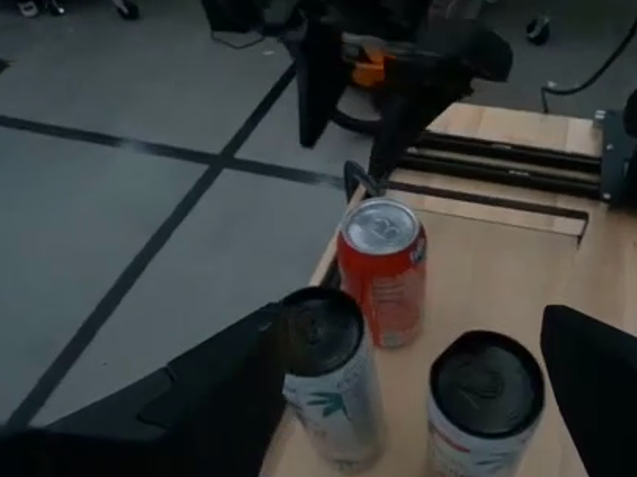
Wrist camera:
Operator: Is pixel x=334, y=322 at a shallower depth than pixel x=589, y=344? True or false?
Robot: False.
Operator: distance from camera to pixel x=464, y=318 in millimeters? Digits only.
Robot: 428
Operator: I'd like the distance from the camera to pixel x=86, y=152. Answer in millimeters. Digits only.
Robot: 2409
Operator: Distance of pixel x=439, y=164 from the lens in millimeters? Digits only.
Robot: 758
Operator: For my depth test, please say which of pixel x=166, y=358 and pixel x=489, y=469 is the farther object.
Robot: pixel x=166, y=358
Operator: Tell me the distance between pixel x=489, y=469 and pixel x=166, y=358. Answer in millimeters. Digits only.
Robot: 1492
